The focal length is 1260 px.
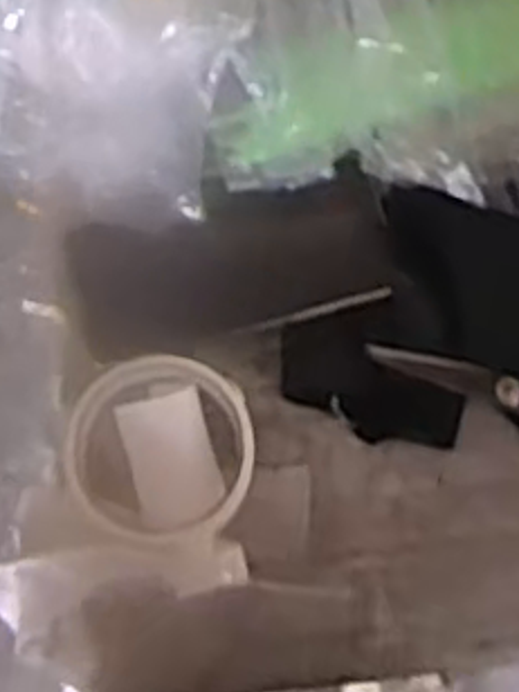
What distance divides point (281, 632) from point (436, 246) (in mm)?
196

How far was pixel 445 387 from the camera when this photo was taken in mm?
627

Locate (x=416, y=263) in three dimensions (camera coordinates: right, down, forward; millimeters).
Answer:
(78, -41, 631)

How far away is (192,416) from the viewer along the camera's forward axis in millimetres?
609

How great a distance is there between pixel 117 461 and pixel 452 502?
0.160 metres

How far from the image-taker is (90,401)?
61.4cm

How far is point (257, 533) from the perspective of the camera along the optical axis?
0.605 m

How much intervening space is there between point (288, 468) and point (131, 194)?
15.0cm

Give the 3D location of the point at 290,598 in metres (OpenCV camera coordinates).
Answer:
(0.014, 0.113, 0.601)

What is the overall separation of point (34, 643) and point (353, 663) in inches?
5.72

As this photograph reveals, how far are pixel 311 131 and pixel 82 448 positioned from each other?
18.6cm

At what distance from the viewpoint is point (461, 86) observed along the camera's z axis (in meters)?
0.624

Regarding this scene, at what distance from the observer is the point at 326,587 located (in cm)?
60.5

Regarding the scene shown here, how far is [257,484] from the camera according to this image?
609mm

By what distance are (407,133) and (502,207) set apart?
0.213ft

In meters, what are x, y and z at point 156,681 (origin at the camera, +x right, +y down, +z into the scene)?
(-0.047, 0.148, 0.591)

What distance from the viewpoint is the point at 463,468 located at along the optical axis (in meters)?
0.624

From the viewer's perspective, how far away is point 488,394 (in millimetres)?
628
